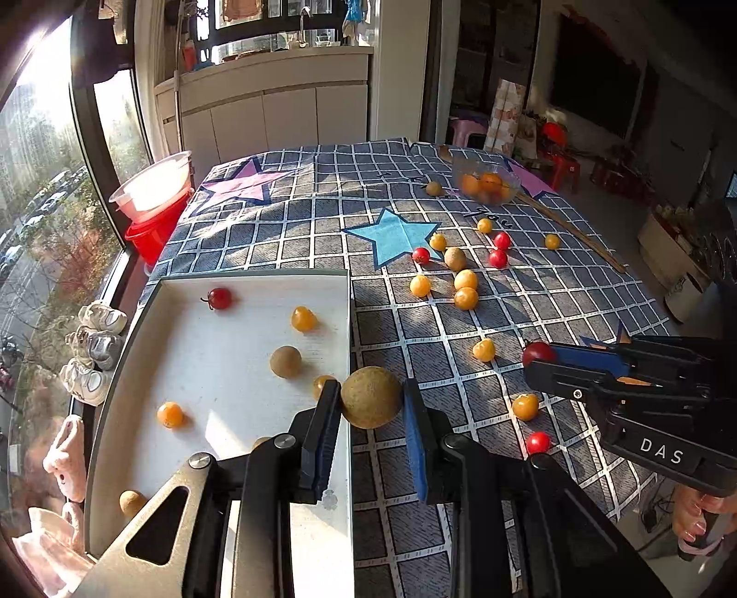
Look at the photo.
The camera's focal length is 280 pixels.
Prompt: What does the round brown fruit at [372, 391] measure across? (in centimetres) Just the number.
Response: 2.3

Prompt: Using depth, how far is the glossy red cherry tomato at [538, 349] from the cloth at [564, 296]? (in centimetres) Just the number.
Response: 21.2

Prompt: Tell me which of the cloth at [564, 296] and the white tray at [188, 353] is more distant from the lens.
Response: cloth

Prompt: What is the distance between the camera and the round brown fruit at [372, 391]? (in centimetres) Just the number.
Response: 10.6

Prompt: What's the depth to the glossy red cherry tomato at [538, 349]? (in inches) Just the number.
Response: 5.8

